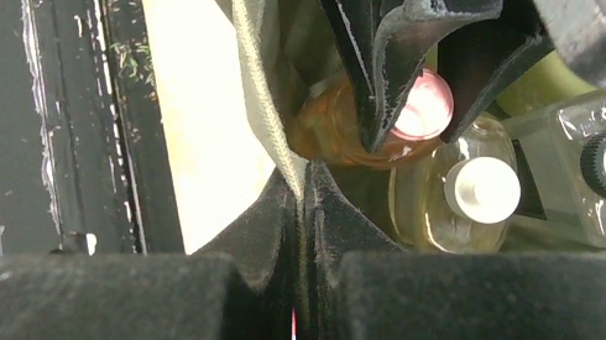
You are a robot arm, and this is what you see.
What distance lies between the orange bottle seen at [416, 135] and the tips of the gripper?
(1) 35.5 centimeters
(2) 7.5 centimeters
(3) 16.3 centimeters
2
